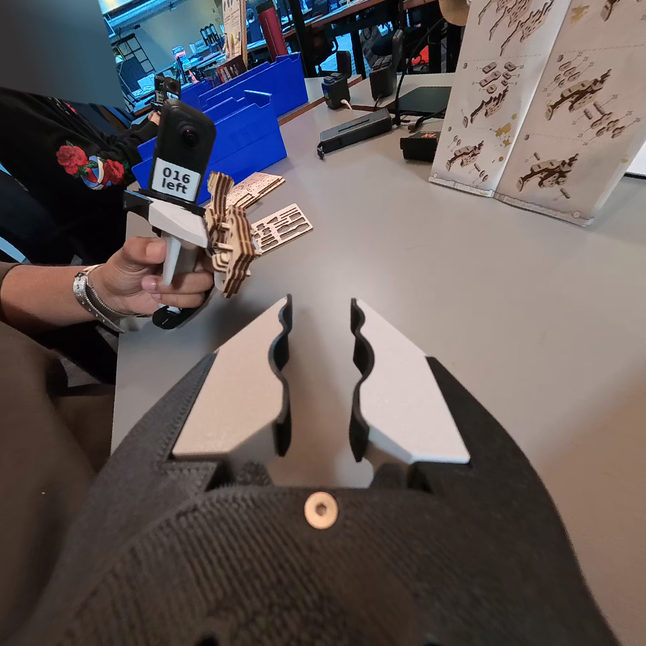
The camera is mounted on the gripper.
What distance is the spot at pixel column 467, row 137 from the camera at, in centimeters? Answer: 28.5 cm.
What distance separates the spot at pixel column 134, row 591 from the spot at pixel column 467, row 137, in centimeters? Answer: 38.5 cm.
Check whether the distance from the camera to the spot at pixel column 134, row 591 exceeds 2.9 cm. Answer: Yes.
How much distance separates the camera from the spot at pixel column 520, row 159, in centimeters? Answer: 25.0 cm.
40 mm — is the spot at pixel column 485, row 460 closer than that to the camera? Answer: No.
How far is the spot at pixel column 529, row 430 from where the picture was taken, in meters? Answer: 0.152 m.
